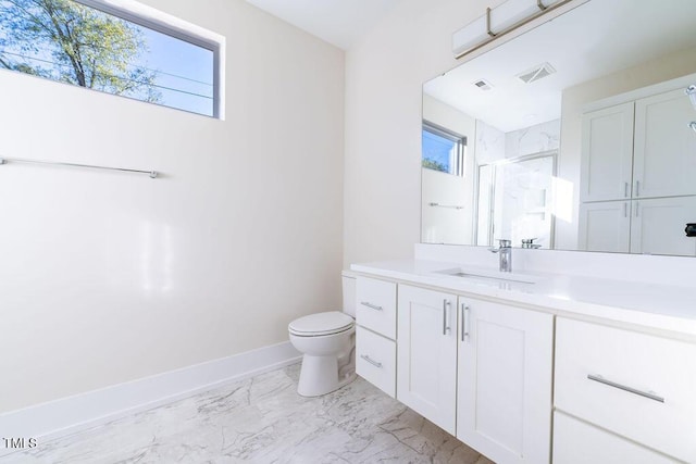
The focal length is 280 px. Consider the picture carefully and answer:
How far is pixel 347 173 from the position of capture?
243cm

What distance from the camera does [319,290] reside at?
2.33 m

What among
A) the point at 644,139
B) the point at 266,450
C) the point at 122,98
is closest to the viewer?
the point at 644,139

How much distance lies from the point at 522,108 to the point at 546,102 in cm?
10

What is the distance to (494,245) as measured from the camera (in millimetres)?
1475

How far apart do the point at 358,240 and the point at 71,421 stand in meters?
1.93

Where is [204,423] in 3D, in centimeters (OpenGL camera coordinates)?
(-75, -100, -148)

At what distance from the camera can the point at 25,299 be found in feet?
4.36

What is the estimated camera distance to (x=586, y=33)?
3.82ft

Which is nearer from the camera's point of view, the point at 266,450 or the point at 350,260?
the point at 266,450

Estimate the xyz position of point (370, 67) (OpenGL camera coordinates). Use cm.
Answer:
(17, 127, -218)

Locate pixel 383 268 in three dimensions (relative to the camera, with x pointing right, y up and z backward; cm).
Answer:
(17, -18, -135)

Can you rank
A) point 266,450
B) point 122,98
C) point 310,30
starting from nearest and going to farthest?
point 266,450, point 122,98, point 310,30

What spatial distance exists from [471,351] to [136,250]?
5.76 feet

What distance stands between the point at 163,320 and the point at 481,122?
7.02 ft

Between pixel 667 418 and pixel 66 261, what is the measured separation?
227 cm

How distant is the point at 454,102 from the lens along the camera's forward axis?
1.65 m

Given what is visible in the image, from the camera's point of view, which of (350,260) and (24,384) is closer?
(24,384)

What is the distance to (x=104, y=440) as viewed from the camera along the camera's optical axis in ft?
4.44

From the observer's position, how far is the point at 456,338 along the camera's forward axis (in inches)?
40.6

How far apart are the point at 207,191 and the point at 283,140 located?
67cm

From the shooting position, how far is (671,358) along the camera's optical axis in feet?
2.01

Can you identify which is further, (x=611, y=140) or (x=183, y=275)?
(x=183, y=275)
